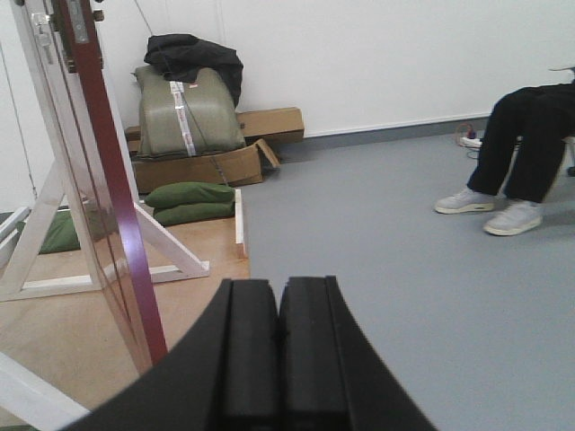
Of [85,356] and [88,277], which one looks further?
[88,277]

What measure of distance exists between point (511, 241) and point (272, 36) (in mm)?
1986

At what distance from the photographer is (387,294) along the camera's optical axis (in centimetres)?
165.9

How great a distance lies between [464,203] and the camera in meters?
2.196

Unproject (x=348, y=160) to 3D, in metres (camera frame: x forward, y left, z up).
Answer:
(3.103, -0.492, 0.244)

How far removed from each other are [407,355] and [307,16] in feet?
7.736

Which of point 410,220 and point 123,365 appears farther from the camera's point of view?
point 410,220

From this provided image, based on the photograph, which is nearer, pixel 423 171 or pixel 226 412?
pixel 226 412

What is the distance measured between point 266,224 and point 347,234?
0.432 metres

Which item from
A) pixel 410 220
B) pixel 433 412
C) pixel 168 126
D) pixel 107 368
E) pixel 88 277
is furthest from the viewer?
pixel 168 126

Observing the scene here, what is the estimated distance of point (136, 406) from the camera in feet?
0.245

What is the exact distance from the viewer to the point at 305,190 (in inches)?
104.84

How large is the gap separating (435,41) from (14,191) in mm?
2845

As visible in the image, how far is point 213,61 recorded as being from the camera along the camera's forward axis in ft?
9.157

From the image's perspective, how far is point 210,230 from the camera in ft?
7.379

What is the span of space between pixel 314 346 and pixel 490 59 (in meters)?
3.649

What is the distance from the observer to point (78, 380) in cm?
137.3

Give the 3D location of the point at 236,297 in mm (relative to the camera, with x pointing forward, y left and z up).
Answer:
(114, 11, -26)

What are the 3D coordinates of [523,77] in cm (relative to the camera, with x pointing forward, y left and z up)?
(333.0, -182.4, 87.4)

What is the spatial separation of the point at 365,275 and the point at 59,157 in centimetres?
118.6

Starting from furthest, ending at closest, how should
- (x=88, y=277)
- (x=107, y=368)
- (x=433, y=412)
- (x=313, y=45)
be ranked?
(x=313, y=45) → (x=88, y=277) → (x=107, y=368) → (x=433, y=412)

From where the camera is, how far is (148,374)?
85 millimetres

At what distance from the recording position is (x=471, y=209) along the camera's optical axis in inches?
86.69
